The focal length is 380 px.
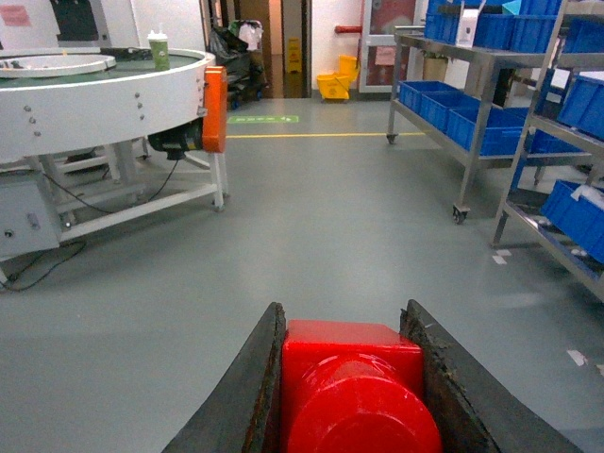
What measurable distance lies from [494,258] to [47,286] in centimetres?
216.8

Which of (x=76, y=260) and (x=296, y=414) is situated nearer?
(x=296, y=414)

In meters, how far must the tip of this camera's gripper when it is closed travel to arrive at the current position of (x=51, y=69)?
2.252

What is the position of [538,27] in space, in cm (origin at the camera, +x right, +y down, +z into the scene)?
(115.4, -104.5, 187.9)

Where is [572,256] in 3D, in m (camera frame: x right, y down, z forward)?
(1.049, 0.078, 1.490)

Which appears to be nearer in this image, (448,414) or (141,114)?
(448,414)

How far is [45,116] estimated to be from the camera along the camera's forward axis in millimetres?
1399

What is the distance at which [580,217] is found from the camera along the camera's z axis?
1.555 metres

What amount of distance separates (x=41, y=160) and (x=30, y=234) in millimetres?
520

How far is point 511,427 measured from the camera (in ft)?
0.203

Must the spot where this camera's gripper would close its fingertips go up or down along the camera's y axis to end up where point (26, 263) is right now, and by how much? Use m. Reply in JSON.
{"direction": "down", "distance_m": 0.114}

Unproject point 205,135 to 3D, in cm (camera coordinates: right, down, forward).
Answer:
(-52.6, -52.0, 194.7)

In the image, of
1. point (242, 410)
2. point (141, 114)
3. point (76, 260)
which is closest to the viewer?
point (242, 410)

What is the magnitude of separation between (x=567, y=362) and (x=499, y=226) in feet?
2.505

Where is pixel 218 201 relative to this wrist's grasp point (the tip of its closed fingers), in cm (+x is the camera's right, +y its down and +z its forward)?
(-55.5, -23.7, 222.5)

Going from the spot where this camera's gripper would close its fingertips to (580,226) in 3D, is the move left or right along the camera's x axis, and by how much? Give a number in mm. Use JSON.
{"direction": "right", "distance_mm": 1119}

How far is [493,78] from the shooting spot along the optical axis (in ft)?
5.889

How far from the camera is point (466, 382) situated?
70mm

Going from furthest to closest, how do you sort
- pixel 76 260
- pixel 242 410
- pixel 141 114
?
pixel 76 260 > pixel 141 114 > pixel 242 410

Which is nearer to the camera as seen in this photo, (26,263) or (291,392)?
(291,392)

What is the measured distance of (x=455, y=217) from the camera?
87.89 inches

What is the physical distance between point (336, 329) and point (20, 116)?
5.600 ft

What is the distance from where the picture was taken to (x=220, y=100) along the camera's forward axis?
1962mm

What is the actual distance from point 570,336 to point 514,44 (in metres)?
1.564

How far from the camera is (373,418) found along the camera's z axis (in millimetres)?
65

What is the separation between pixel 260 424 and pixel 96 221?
2098mm

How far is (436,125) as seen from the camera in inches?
99.81
